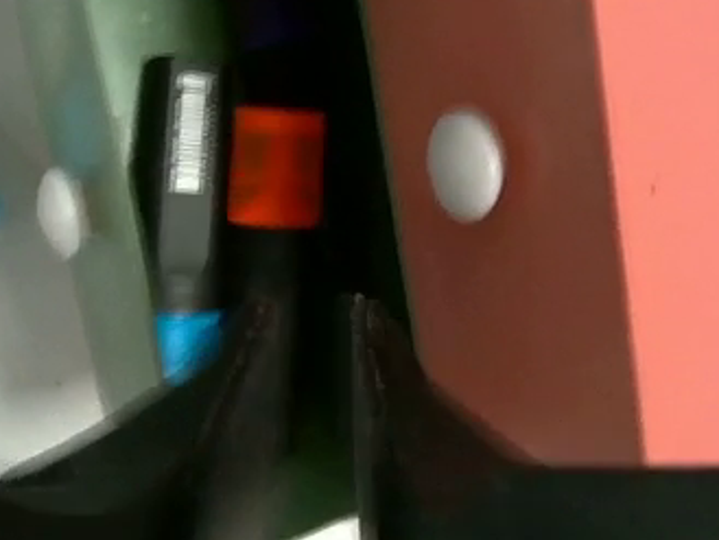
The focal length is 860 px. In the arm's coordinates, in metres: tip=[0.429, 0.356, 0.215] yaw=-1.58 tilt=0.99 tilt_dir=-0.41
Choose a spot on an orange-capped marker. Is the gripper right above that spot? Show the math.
Orange-capped marker: pixel (278, 169)
Going straight down, the gripper lands at: (143, 280)
Offset right in the picture ≈ 0.036 m
Offset up in the picture ≈ 0.031 m
Picture right, in the arm's axes = (cos(yaw), sin(yaw)) = (cos(-1.58), sin(-1.58)) = (-0.009, -1.000)
Picture up, in the arm's axes = (-sin(yaw), cos(yaw)) = (1.000, -0.009)
Move = offset right × picture right + offset up × picture up = 0.036 × (-0.009, -1.000) + 0.031 × (1.000, -0.009) = (0.031, -0.036) m
Target = tip + move = (0.429, 0.356) + (0.031, -0.036) = (0.460, 0.320) m
Length of the move = √(0.031² + (-0.036)²) = 0.048 m
Lined up (within 0.02 m)? 0.048 ≥ 0.02, so no
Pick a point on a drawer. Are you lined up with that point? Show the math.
Drawer: pixel (64, 18)
Going straight down, the gripper lands at: (143, 280)
Offset right in the picture ≈ -0.030 m
Offset up in the picture ≈ 0.061 m
Picture right, in the arm's axes = (cos(yaw), sin(yaw)) = (cos(-1.58), sin(-1.58)) = (-0.009, -1.000)
Picture up, in the arm's axes = (-sin(yaw), cos(yaw)) = (1.000, -0.009)
Move = offset right × picture right + offset up × picture up = -0.030 × (-0.009, -1.000) + 0.061 × (1.000, -0.009) = (0.061, 0.029) m
Target = tip + move = (0.429, 0.356) + (0.061, 0.029) = (0.490, 0.385) m
Length of the move = √(0.061² + 0.029²) = 0.068 m
Lined up (within 0.02 m)? 0.068 ≥ 0.02, so no
